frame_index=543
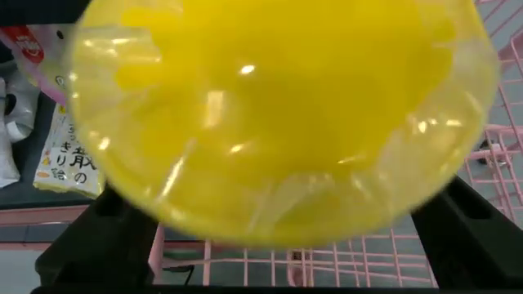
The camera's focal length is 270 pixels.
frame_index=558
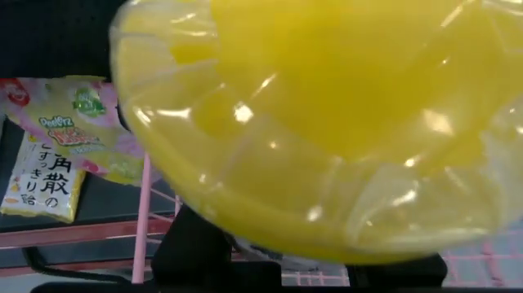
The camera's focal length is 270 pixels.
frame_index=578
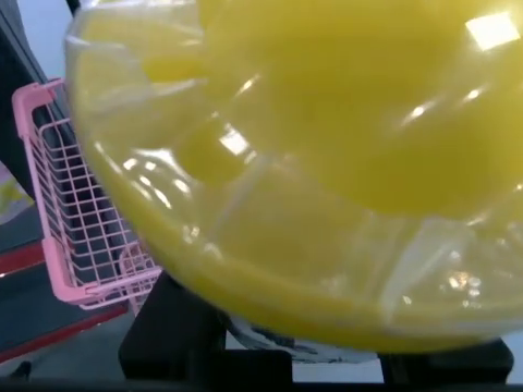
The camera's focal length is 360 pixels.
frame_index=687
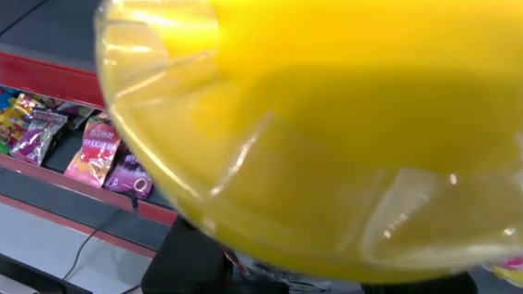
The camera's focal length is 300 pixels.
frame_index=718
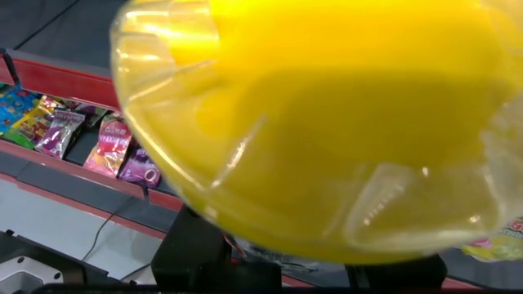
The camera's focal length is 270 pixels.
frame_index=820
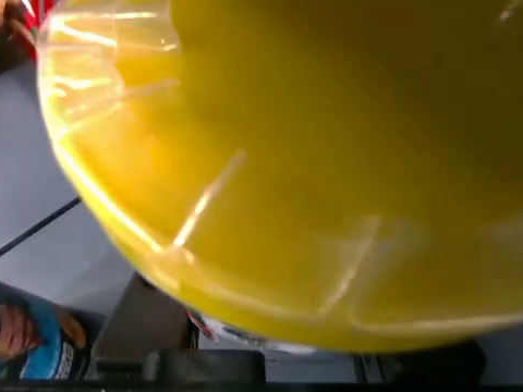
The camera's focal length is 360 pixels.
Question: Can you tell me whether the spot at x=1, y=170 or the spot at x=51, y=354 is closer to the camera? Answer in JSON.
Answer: {"result": "spot at x=51, y=354"}

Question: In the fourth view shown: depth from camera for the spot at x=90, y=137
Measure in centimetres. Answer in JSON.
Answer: {"result_cm": 76.0}

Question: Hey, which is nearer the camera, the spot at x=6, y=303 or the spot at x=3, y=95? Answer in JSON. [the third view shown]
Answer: {"result": "spot at x=3, y=95"}

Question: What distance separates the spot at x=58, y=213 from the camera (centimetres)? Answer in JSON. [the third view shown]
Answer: {"result_cm": 45.3}

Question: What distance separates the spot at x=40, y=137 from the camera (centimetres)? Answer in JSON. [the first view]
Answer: {"result_cm": 47.3}

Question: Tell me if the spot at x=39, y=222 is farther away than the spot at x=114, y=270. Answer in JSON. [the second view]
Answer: {"result": false}

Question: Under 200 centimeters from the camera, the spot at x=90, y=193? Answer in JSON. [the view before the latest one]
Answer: {"result": true}

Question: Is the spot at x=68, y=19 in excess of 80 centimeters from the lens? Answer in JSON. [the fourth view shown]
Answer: {"result": false}

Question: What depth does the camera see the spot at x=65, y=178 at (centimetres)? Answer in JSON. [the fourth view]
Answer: {"result_cm": 74.9}

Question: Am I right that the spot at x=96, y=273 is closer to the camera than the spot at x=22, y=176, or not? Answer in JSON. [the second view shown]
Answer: {"result": false}

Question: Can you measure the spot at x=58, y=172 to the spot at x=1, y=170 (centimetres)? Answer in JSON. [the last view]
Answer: {"result_cm": 5.1}

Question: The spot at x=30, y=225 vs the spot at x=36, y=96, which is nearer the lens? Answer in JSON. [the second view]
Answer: {"result": "spot at x=36, y=96"}

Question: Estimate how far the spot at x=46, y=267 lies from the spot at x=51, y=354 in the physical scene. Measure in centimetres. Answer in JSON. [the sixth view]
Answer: {"result_cm": 8.8}

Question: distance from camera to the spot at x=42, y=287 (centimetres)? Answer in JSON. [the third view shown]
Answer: {"result_cm": 94.8}

